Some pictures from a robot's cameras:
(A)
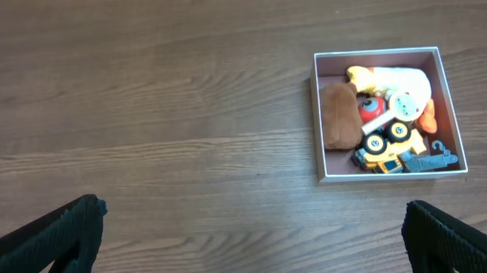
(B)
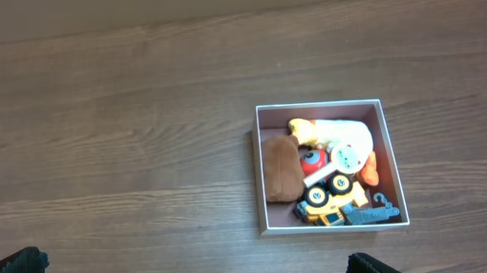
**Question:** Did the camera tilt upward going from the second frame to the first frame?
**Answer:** no

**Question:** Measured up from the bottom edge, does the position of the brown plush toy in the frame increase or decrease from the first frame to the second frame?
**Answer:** decrease

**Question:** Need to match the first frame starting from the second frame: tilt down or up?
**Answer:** down

